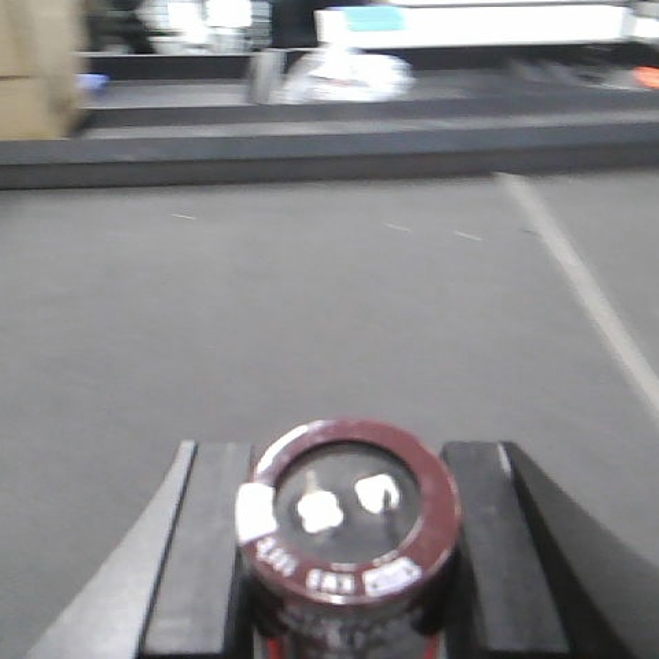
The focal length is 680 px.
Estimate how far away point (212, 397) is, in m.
0.635
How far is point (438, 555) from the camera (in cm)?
8.7
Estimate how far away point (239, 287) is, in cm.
80.1
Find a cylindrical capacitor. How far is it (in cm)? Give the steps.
Location: (349, 508)
Endpoints: (238, 539), (456, 539)
Apparent size = 456 - 238 = 218 px
Actual size ≈ 2.8 cm
Distance from the camera = focal length * actual size / apparent size = 680 * 2.8 / 218 = 8.7 cm
